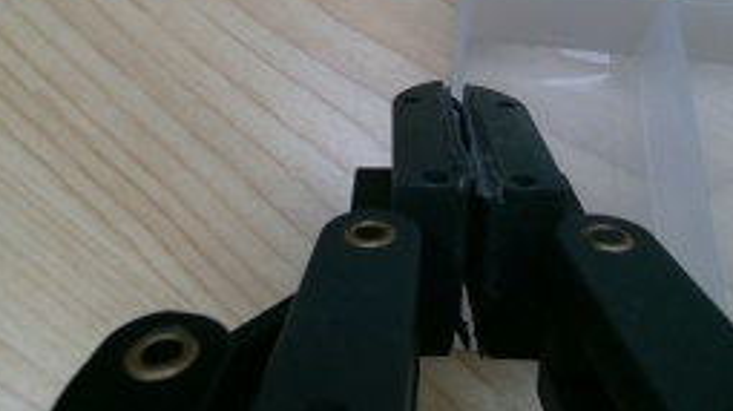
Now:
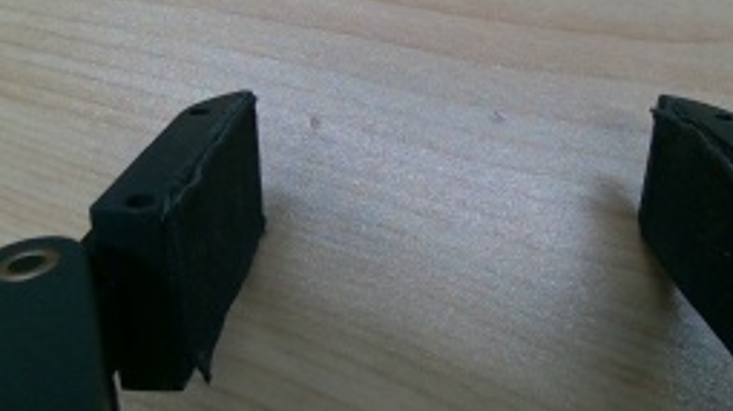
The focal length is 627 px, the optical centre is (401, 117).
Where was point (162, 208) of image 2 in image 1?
on the gripper
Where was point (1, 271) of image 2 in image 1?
on the gripper
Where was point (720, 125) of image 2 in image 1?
on the gripper
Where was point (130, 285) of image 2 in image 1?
on the gripper
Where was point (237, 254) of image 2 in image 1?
on the gripper
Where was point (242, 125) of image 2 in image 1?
on the gripper
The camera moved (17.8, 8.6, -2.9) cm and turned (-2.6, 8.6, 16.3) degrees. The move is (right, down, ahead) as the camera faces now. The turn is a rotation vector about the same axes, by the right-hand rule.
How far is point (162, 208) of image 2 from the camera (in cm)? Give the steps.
Same point in image 1: it moves with the camera, so can't triangulate
Depth ≈ 6.3 cm
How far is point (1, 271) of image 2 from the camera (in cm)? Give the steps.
Same point in image 1: it moves with the camera, so can't triangulate
Depth ≈ 6.2 cm
